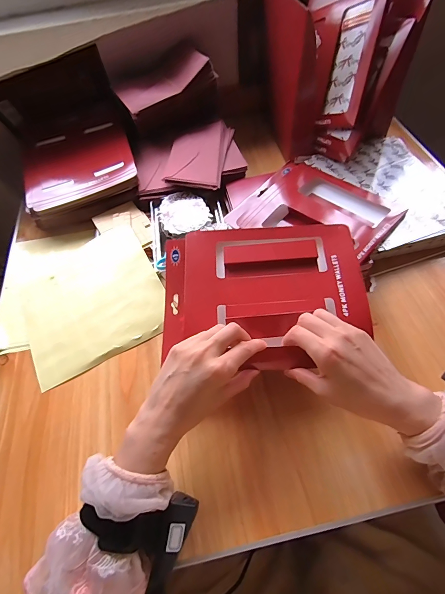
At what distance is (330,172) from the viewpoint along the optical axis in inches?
23.74

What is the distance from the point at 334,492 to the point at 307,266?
10.68 inches

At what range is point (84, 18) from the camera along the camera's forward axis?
666 mm

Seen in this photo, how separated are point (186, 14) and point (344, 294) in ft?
2.12

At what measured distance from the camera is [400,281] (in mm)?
478

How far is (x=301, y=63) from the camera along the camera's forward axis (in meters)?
0.53

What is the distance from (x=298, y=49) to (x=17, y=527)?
756 millimetres

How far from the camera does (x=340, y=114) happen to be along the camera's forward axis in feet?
1.81

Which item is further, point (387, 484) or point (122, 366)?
point (122, 366)

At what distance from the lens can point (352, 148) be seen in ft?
1.85

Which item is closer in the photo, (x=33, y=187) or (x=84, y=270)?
(x=84, y=270)

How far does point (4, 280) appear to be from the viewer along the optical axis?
0.56 m

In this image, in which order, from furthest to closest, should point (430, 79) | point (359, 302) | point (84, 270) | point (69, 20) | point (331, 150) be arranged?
point (430, 79) → point (69, 20) → point (331, 150) → point (84, 270) → point (359, 302)

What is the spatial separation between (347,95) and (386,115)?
12.2 centimetres

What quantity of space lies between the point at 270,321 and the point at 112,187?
40.2 centimetres

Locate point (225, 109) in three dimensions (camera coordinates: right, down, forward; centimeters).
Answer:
(0.8, -43.5, 76.9)

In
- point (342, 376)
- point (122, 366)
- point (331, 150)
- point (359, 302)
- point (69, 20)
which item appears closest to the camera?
point (342, 376)

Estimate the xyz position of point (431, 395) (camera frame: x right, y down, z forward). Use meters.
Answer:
(0.208, 0.099, 0.301)

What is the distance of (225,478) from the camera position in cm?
34.8

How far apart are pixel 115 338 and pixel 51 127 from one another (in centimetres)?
46.9

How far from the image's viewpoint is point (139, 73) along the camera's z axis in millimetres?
696

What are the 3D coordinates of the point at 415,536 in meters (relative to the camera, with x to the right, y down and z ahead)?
(0.293, 0.363, 0.447)

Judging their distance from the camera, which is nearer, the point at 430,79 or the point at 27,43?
the point at 27,43
